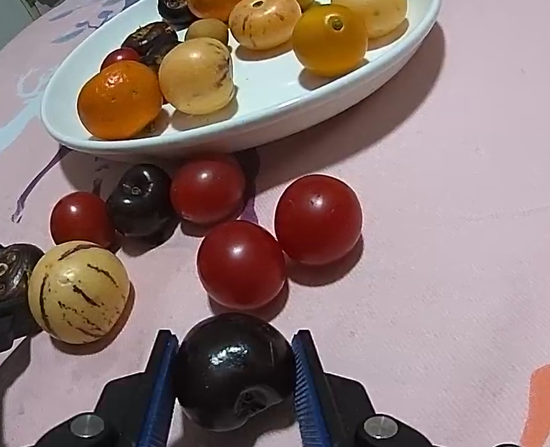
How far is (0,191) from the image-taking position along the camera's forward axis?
0.850ft

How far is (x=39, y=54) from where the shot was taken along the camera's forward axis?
17.08 inches

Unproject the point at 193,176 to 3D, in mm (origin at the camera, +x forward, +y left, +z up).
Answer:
(173, 32, 19)

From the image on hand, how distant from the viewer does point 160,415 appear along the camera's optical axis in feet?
0.288

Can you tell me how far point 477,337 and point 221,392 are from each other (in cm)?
7.8

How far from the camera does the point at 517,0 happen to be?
0.250m

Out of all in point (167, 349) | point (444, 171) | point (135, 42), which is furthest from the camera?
point (135, 42)

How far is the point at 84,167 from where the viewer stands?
0.244 meters

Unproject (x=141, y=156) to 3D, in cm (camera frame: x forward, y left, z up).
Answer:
(18.3, 5.7, 2.9)

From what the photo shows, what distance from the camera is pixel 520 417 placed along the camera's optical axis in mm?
102

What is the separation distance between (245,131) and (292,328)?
76 mm

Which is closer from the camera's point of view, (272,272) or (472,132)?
(272,272)

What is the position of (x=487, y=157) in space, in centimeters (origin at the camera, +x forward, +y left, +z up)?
(16.7, -8.8, 2.7)

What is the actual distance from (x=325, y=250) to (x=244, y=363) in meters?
0.050

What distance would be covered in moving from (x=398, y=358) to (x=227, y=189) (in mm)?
91

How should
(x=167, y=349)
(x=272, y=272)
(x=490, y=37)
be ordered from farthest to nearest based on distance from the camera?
1. (x=490, y=37)
2. (x=272, y=272)
3. (x=167, y=349)

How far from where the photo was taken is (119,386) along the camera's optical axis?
91mm

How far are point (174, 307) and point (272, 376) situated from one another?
0.065 meters

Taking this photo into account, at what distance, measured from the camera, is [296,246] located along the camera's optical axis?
145 millimetres

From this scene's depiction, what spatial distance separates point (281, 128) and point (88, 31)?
14.63 inches

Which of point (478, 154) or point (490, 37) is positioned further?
point (490, 37)

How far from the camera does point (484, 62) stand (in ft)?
0.691

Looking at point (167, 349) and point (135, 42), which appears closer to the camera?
point (167, 349)
